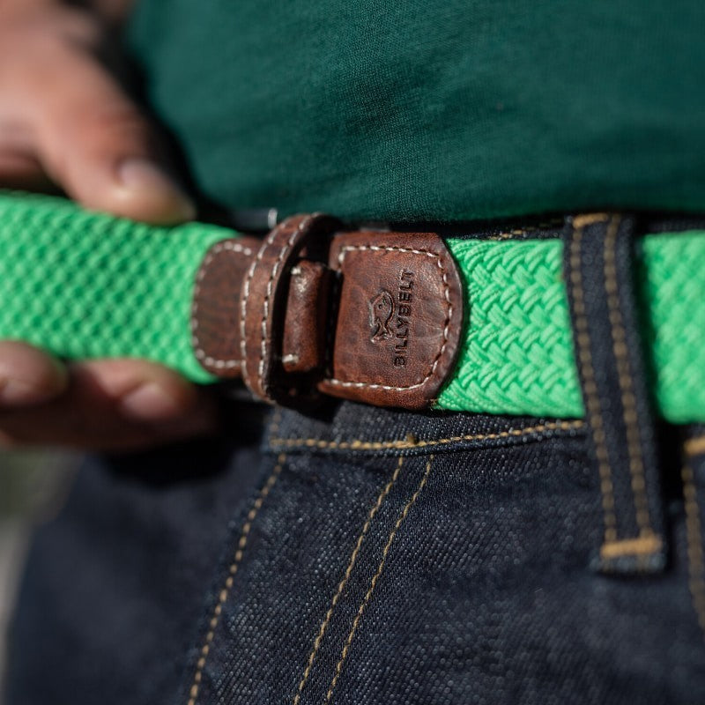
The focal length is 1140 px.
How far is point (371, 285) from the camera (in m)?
0.254
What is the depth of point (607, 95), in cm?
21.8
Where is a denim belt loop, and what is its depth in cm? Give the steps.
Pixel: (614, 391)
Edges: (596, 214), (638, 571)
Size in the image = sqrt((638 - 596)^2 + (571 - 214)^2) = 359 px
Actual size ≈ 6.9 cm
Distance from the camera = focal length * actual size / size in the image = 1140 * 6.9 / 359 = 21.9 cm
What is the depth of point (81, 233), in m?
0.299
